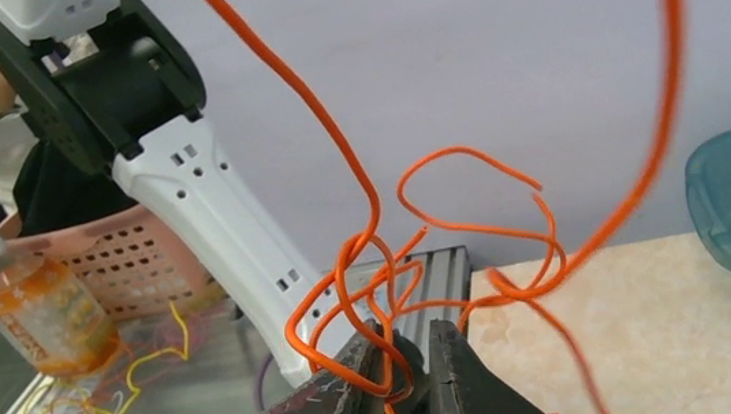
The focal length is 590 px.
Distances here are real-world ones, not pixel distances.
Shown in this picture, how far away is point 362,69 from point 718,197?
0.39m

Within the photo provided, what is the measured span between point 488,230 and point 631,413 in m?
0.29

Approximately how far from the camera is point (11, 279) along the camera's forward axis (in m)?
0.72

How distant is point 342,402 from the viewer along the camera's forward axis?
0.09m

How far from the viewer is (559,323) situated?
565 millimetres

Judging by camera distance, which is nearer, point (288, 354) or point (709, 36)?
point (288, 354)

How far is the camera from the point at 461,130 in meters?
0.65

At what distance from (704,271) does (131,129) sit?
0.52 metres

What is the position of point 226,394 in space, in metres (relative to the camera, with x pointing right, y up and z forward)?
(-0.151, -0.206, 0.651)

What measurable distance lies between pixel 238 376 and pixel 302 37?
374 mm

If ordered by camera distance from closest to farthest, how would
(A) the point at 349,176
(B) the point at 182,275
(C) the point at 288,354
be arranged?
1. (C) the point at 288,354
2. (A) the point at 349,176
3. (B) the point at 182,275

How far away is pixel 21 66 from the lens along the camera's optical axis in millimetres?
371

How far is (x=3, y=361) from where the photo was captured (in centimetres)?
254.5

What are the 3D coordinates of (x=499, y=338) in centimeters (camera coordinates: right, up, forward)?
(13.6, -13.3, 58.0)

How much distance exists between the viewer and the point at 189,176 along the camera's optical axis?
15.52 inches

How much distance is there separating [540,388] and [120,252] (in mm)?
543

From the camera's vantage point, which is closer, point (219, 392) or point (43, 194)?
point (219, 392)

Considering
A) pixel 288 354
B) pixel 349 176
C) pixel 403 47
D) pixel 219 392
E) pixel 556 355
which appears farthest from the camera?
pixel 349 176

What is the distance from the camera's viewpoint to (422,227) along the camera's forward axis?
28.69 inches

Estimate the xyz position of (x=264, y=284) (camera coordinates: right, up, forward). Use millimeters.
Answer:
(-66, -52, 398)

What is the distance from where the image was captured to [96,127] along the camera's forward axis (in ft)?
1.25

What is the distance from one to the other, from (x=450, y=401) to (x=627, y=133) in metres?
0.60

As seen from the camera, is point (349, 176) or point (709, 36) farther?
point (349, 176)
